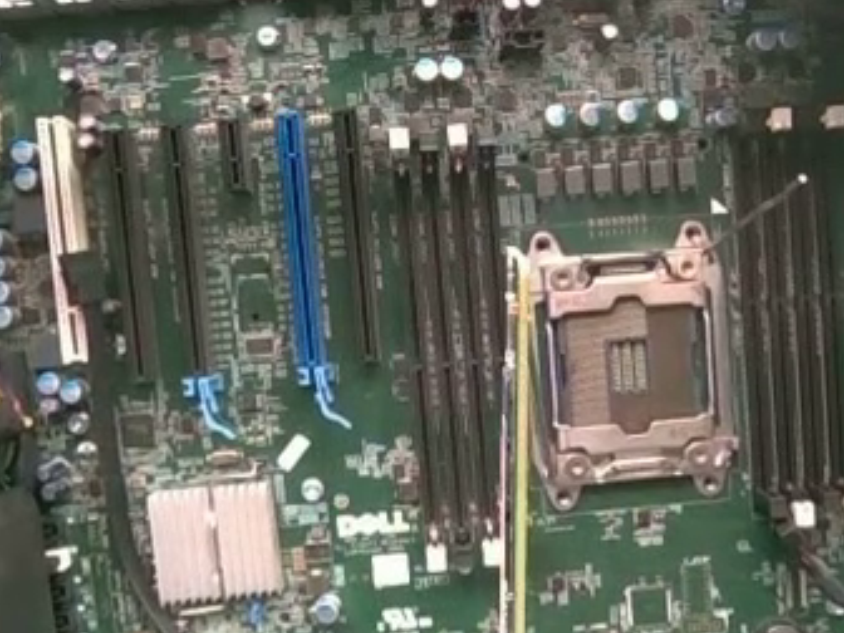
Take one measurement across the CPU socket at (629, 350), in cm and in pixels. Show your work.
True size ≈ 8.3 cm
Edges: (623, 254), (638, 477)
Size in pixels = √((638 - 623)² + (477 - 254)²) = 224 px
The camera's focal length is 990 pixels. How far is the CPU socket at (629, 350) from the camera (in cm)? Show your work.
Depth = focal length · true size / size in pixels = 990 · 8.3 / 224 = 36.7 cm
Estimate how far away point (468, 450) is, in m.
0.370
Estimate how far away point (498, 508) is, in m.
0.371
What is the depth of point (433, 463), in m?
0.370
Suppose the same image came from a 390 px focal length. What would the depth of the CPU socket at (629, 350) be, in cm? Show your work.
Depth = focal length · true size / size in pixels = 390 · 8.3 / 224 = 14.5 cm
